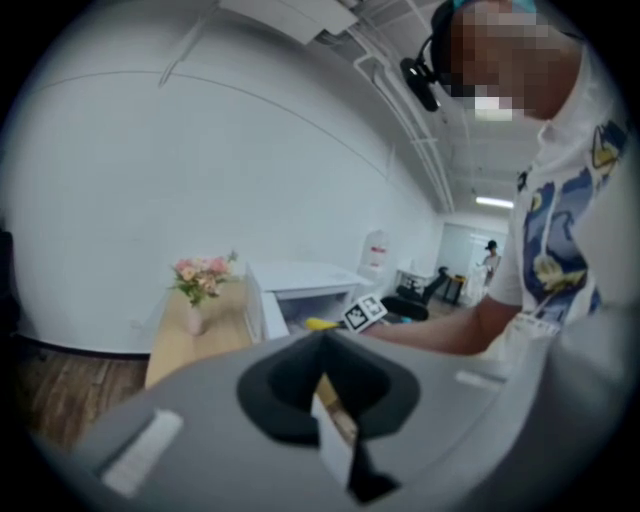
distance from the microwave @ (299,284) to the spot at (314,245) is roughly 1.04 m
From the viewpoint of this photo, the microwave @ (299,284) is 0.43 m away.
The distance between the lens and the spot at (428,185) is 3.32 m.
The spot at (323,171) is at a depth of 1.32 m.
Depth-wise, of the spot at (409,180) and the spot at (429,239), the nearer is the spot at (409,180).
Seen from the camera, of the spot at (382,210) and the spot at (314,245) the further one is the spot at (382,210).
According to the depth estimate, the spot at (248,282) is 0.52 m from the camera.
